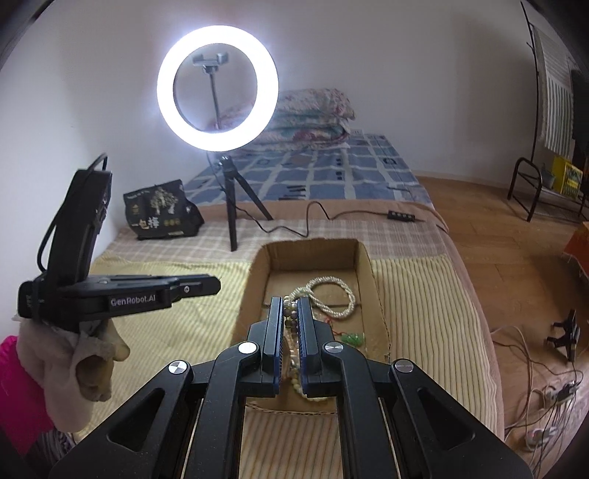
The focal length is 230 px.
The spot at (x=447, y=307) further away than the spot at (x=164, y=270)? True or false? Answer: false
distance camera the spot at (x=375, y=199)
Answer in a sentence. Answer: In this image, the depth of the spot at (x=375, y=199) is roughly 61.8 centimetres.
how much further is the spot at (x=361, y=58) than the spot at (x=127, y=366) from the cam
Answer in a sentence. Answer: Subtracting the depth of the spot at (x=127, y=366) from that of the spot at (x=361, y=58) gives 78.2 centimetres.
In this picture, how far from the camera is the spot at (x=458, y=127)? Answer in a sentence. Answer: As far as I can tell, the spot at (x=458, y=127) is 115.2 centimetres from the camera.
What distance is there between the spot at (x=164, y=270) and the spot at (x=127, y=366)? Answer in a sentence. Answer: The spot at (x=127, y=366) lies at a distance from the spot at (x=164, y=270) of about 23.8 centimetres.
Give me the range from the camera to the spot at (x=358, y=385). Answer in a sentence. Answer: The range from the camera to the spot at (x=358, y=385) is 5.7 centimetres.
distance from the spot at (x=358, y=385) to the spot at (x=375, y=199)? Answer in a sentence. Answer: The Euclidean distance from the spot at (x=358, y=385) to the spot at (x=375, y=199) measures 63.1 centimetres.
